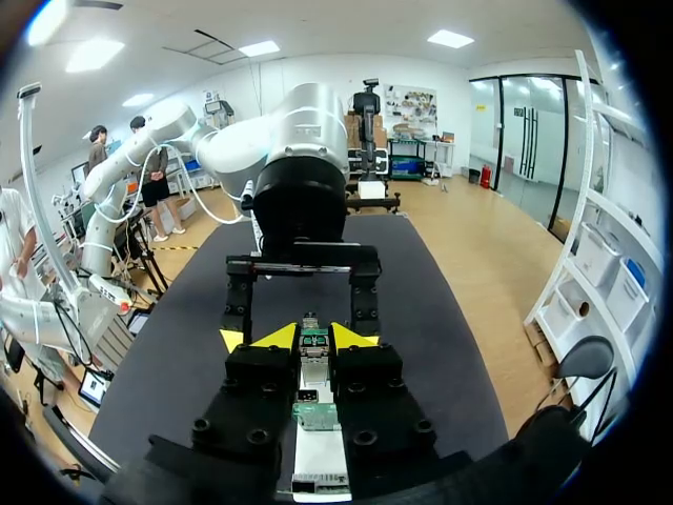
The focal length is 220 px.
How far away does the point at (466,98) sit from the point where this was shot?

304.0 cm.

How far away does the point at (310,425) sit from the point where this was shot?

17.7 cm.

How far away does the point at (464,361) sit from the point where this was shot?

26.8 cm.

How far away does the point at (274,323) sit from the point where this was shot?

38.6 cm.

